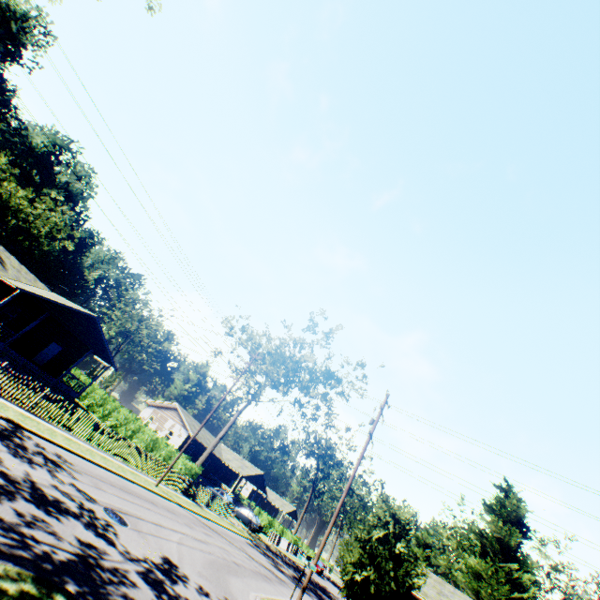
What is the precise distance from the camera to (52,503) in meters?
8.38

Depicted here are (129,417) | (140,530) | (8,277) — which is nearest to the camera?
(140,530)

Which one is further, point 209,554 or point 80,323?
point 80,323

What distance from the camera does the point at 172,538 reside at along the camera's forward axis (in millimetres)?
13023

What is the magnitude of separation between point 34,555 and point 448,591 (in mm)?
31717

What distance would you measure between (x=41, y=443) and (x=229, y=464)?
39991 millimetres

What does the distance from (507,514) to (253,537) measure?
94.1 feet

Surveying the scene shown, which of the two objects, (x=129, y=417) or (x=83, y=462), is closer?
(x=83, y=462)

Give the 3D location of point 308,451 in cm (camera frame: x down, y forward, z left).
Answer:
(3221, 6381, -189)

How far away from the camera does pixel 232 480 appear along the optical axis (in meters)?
53.1

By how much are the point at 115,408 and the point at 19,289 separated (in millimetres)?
17386

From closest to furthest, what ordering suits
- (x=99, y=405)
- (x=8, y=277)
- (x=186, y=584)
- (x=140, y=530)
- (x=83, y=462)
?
1. (x=186, y=584)
2. (x=140, y=530)
3. (x=83, y=462)
4. (x=8, y=277)
5. (x=99, y=405)

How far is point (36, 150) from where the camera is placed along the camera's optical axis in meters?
64.6

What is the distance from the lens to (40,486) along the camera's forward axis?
885cm

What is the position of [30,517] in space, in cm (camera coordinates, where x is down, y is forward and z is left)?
(510, 705, 633)

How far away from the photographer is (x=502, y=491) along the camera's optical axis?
3578 centimetres

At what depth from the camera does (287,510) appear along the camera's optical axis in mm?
70125

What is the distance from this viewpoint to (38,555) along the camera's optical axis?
19.8 feet

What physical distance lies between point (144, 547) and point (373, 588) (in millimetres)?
10864

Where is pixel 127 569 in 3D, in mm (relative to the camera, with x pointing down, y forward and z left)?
(7131, 7938, 4576)

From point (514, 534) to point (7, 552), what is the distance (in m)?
43.2

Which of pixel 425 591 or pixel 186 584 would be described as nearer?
pixel 186 584

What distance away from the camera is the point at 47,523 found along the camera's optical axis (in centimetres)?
729
